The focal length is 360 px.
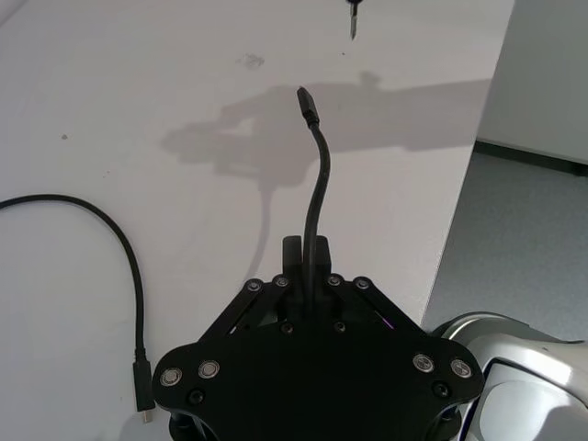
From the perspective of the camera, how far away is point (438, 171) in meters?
0.312

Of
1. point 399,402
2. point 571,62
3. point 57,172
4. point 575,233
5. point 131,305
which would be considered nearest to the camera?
point 399,402

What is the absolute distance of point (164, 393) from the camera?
9.7 cm

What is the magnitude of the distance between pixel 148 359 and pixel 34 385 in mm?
65

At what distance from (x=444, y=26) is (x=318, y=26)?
151 mm

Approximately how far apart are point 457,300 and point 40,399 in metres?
0.932

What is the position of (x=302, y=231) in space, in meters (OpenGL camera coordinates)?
(0.007, -0.007, -0.274)

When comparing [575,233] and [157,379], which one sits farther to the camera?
[575,233]

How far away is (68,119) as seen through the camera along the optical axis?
31.9cm

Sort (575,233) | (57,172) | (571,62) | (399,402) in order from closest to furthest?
(399,402), (57,172), (571,62), (575,233)

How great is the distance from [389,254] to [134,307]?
18.1 cm

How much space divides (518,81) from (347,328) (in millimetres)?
1030

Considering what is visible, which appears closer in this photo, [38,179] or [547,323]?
[38,179]

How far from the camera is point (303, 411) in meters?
0.090

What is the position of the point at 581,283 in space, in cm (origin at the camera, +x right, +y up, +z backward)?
(78.5, -16.7, -97.5)

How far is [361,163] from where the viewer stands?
31.2 cm

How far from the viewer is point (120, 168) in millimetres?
294

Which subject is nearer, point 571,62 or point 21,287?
point 21,287

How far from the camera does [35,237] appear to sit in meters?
0.258

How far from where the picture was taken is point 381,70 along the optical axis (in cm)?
38.0

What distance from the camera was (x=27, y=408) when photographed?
0.203 m

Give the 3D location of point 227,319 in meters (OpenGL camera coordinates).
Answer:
(-0.025, -0.036, -0.135)

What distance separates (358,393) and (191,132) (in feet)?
0.914
